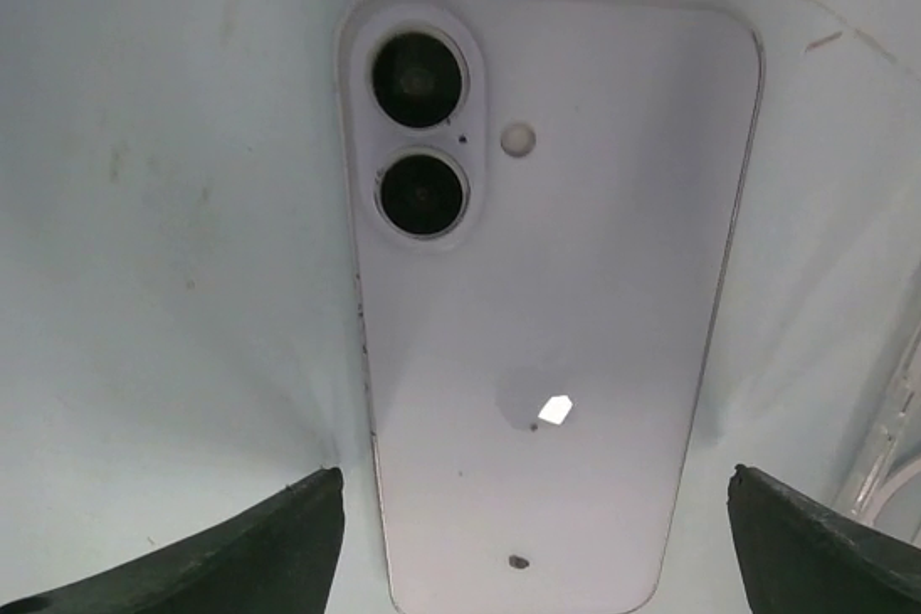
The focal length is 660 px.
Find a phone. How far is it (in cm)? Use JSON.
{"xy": [547, 150], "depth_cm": 11.8}
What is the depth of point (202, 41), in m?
0.10
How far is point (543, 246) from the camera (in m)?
0.13
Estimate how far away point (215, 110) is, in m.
0.11
